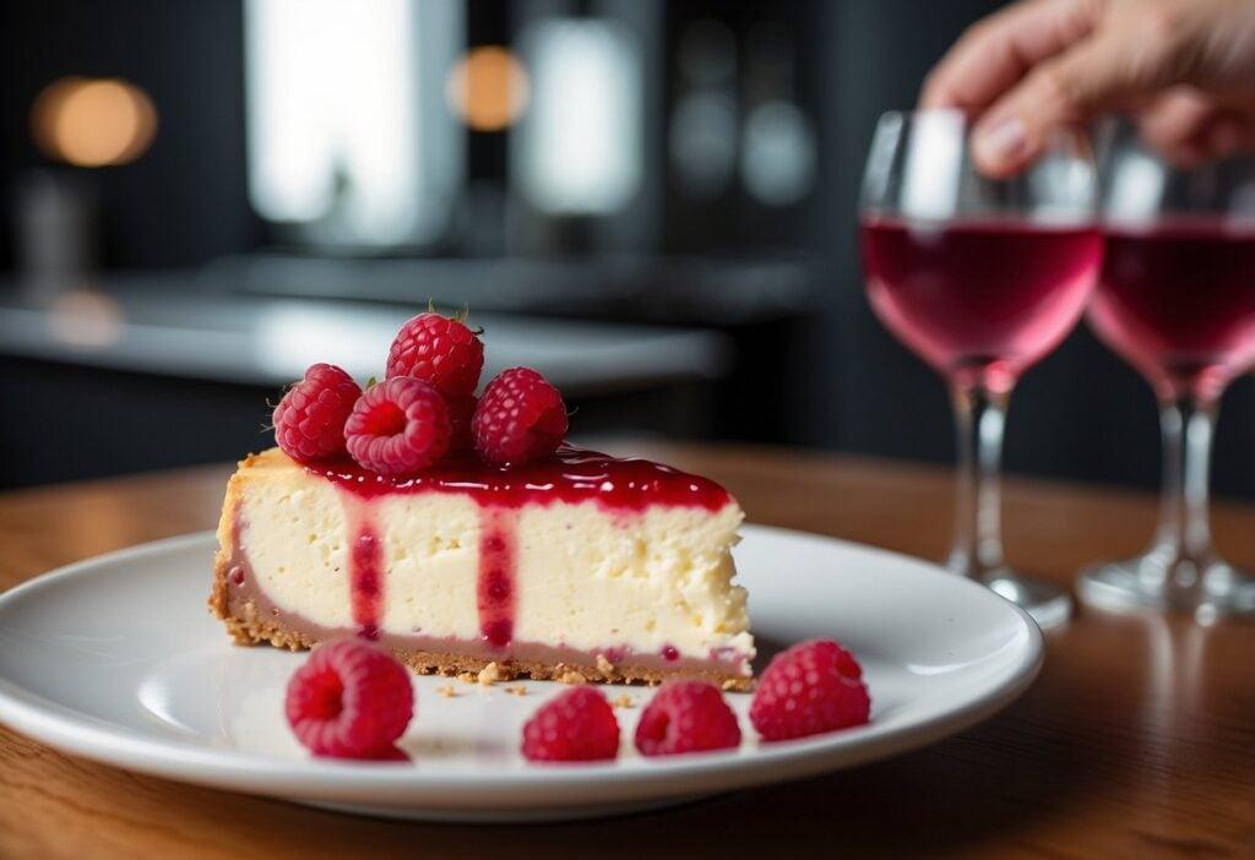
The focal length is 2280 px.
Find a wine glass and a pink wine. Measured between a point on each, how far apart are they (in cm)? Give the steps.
Wine glass: at (977, 294), depth ≈ 81.1 cm
Pink wine: at (979, 288), depth ≈ 80.9 cm
Gap across the image ≈ 0.2 cm
Depth gap = 81.1 - 80.9 = 0.2 cm
Total distance = √(gap across the image² + depth gap²) = √(0.2² + 0.2²) = 0.3 cm
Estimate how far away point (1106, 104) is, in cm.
84.4
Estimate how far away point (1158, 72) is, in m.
0.836
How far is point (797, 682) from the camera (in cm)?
61.6
